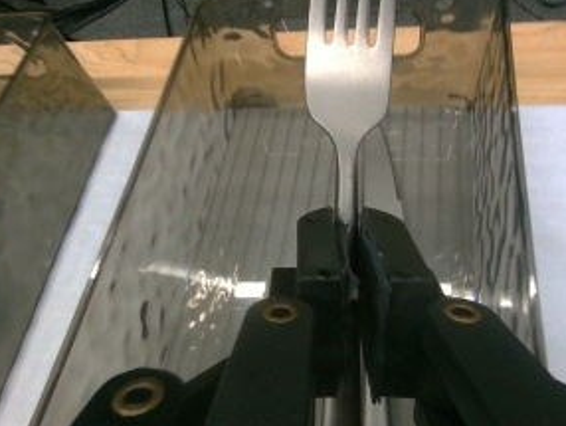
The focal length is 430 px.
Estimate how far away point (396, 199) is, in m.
0.236
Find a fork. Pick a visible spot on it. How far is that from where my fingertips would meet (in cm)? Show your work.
Where the fingertips would meet: pixel (338, 248), depth ≈ 11.2 cm
Fork: pixel (347, 62), depth ≈ 10.0 cm
Ahead = object depth - fingertip depth = 10.0 - 11.2 = -1.2 cm
Right of the fingertips ≈ 0.1 cm
Down from the fingertips ≈ -4.4 cm
Total distance = sqrt(ahead^2 + right^2 + down^2) = sqrt((-1.2)^2 + 0.1^2 + (-4.4)^2) = 4.6 cm
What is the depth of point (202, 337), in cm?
21.7
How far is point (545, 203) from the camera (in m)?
0.228
